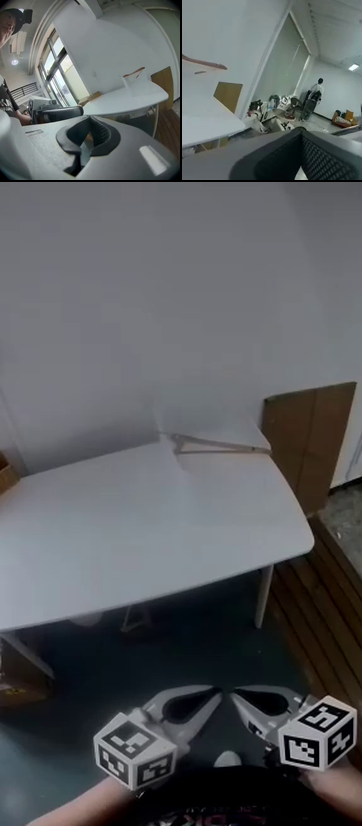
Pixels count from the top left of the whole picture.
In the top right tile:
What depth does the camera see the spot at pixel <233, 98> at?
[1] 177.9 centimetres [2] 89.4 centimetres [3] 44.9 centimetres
1
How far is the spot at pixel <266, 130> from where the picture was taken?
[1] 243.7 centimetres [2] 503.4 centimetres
1
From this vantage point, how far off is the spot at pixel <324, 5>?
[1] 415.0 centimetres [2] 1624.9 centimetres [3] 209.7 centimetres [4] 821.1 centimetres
3
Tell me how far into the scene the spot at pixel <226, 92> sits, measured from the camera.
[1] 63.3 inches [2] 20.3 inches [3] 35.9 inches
1
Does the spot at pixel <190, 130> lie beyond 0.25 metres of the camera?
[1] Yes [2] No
1
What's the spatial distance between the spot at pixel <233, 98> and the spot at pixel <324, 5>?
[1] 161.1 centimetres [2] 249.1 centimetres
2
